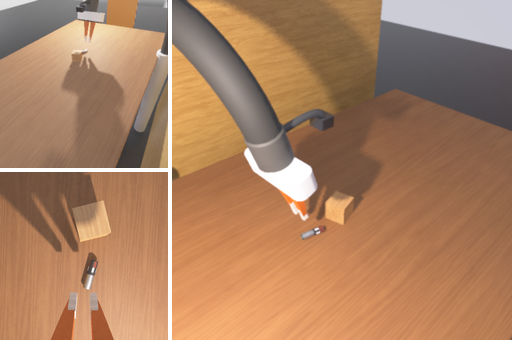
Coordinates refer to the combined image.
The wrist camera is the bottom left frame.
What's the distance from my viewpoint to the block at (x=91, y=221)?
About 189 millimeters
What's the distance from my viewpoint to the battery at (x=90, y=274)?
About 225 millimeters
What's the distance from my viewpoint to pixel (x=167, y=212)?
About 236 millimeters
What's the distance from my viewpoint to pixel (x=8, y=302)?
About 240 millimeters
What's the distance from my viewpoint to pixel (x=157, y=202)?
About 235 millimeters
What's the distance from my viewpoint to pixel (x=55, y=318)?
About 243 millimeters
